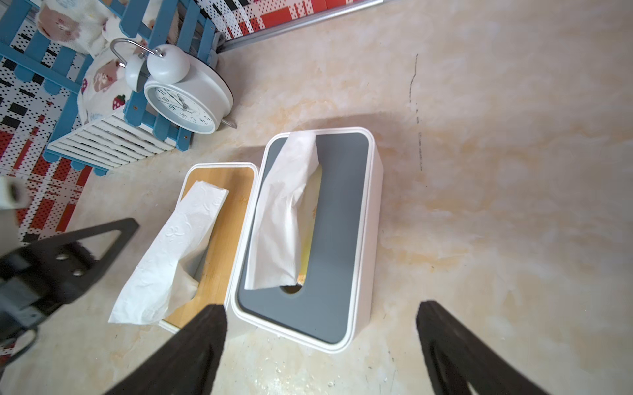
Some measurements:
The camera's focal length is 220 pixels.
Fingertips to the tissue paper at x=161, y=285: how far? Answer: 6.7 inches.
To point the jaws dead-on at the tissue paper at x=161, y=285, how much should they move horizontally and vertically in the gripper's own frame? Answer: 5.4 inches to the left, 2.6 inches down.
